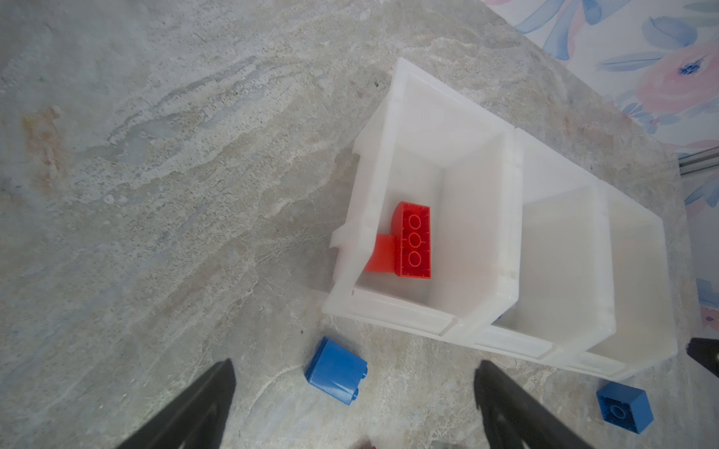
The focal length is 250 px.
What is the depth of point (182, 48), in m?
0.207
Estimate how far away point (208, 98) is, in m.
0.207
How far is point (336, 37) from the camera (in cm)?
26.6
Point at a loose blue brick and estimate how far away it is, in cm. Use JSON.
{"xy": [336, 372], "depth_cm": 19.0}
